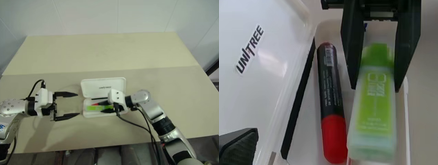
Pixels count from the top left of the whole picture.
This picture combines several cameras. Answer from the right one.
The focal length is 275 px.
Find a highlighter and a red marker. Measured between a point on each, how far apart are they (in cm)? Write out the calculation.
Highlighter: pixel (374, 103), depth ≈ 16.7 cm
Red marker: pixel (331, 100), depth ≈ 21.4 cm
Offset across the image ≈ 2.6 cm
Depth offset = 21.4 − 16.7 = 4.7 cm
Distance = √(offset across the image² + depth offset²) = √(2.6² + 4.7²) = 5.4 cm
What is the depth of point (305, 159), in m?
0.207
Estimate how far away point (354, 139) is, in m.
0.157
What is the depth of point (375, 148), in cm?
15.4
